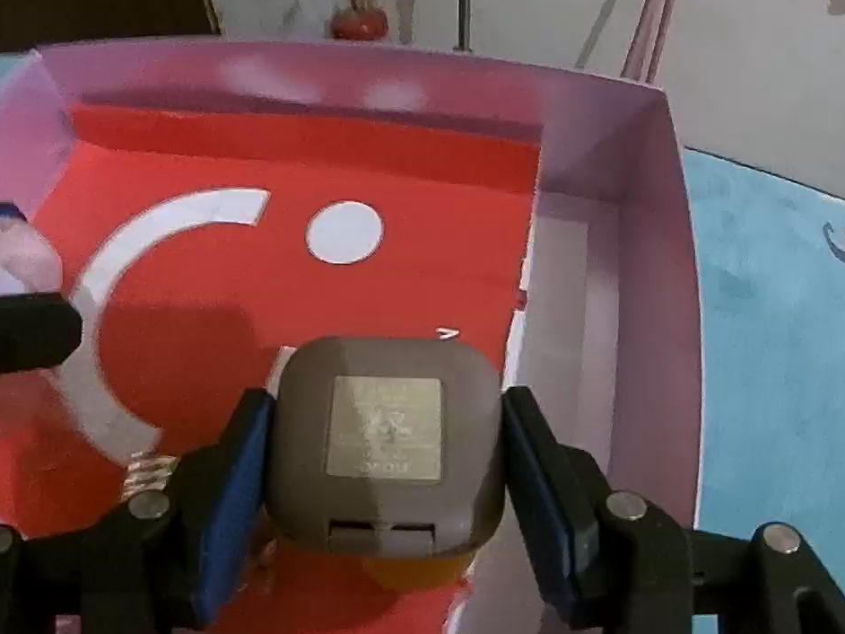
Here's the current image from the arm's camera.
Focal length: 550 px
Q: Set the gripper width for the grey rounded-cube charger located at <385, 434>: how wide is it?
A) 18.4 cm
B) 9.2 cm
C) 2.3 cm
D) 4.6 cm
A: D
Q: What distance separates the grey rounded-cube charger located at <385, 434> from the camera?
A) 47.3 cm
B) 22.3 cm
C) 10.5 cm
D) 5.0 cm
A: C
